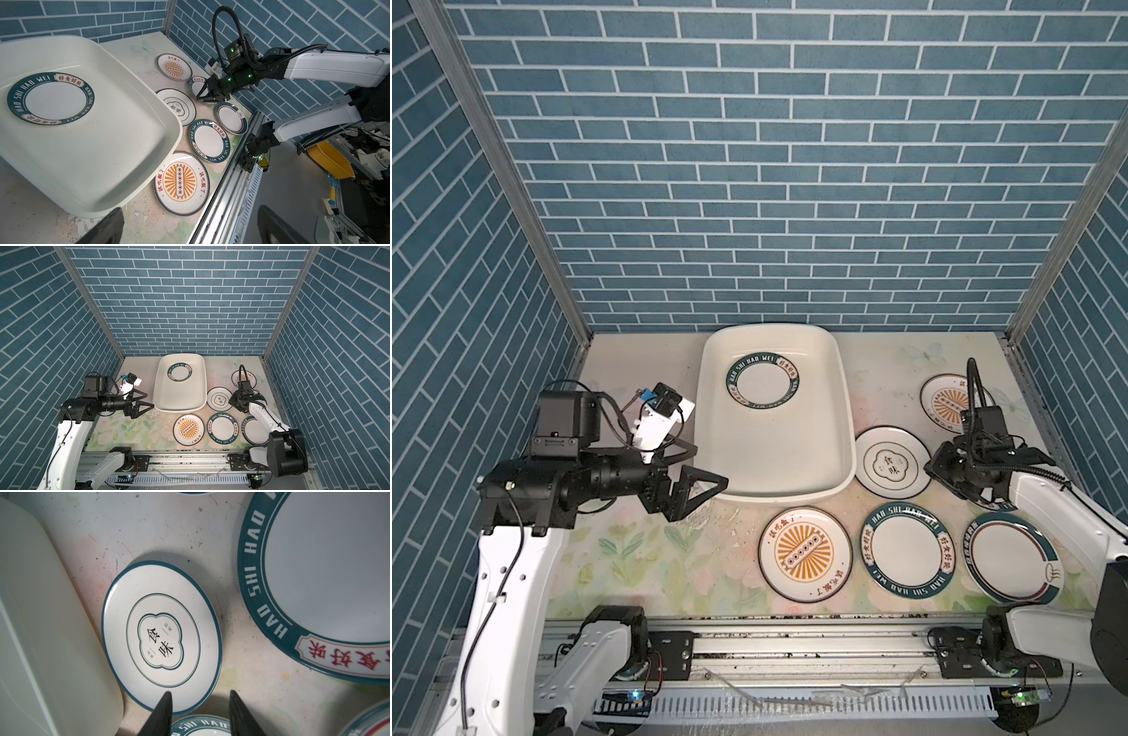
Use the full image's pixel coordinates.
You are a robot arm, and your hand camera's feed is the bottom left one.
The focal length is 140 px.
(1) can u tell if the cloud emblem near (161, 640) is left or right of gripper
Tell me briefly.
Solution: The cloud emblem near (161, 640) is positioned to the gripper's left.
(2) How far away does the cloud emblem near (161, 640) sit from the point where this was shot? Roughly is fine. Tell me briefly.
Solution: The depth of the cloud emblem near (161, 640) is 7 inches.
